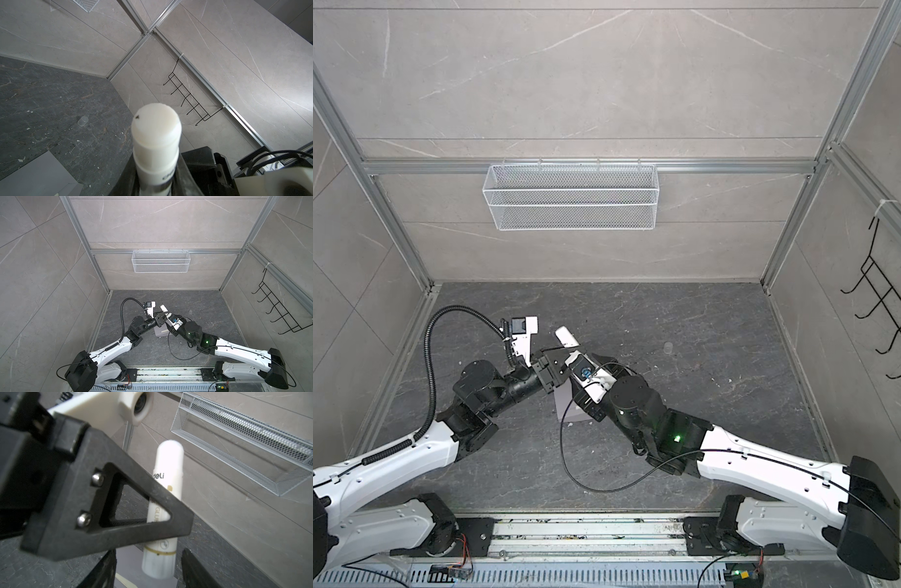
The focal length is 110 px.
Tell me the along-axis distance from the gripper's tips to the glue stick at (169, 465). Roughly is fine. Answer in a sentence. Along the tool axis, the glue stick at (169, 465) sits beyond the tool tip by 0.02 metres.
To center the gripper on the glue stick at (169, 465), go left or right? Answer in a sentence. Aligning the TCP with the glue stick at (169, 465) requires a shift to the right.
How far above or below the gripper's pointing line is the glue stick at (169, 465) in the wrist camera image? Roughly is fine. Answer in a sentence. Measured in the wrist cam image, the glue stick at (169, 465)'s vertical distance from the end effector's aim line is 0.07 metres up.
